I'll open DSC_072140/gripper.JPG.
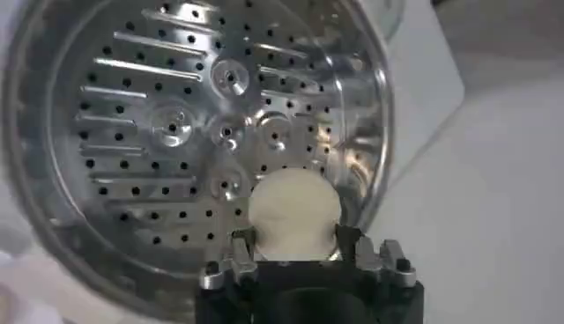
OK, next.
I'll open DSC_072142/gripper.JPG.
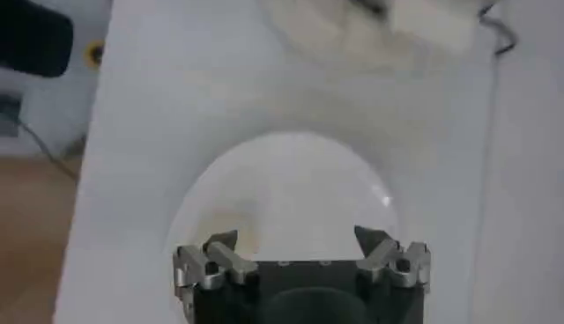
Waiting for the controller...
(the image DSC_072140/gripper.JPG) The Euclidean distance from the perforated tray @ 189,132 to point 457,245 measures 39.3 cm.
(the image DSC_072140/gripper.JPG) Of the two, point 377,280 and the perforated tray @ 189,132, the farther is the perforated tray @ 189,132.
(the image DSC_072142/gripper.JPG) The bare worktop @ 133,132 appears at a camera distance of 33.7 cm.
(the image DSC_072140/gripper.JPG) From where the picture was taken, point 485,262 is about 36.6 cm away.
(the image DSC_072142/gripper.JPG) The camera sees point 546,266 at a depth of 50.8 cm.
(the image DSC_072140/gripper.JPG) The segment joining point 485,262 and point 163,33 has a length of 45.3 cm.
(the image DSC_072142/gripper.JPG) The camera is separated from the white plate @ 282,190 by 37.9 cm.
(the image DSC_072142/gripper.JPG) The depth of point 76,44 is 77.2 cm.
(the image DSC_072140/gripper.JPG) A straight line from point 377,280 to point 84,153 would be 23.3 cm long.
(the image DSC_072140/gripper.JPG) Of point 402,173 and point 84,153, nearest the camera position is point 84,153.
